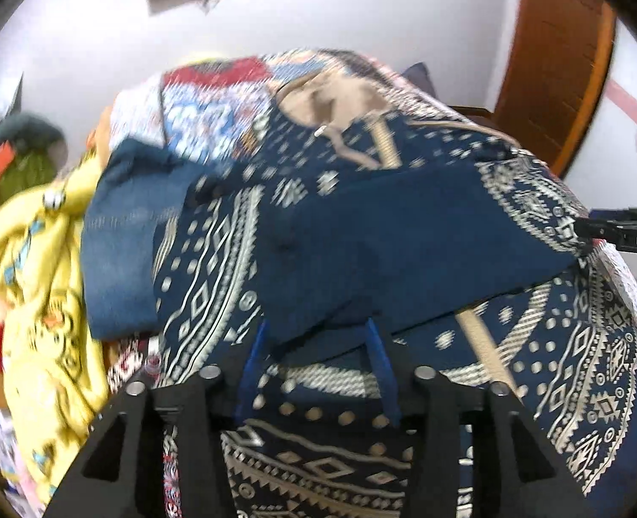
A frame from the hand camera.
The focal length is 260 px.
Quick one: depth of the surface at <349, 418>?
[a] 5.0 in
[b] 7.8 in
[a]

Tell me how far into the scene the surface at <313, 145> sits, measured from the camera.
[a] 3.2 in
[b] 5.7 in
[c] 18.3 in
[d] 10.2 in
[d]

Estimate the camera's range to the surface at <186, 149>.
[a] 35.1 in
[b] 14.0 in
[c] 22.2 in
[b]

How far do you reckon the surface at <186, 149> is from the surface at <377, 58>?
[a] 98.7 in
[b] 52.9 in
[b]

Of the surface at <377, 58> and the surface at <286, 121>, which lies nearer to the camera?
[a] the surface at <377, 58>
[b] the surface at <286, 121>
[b]

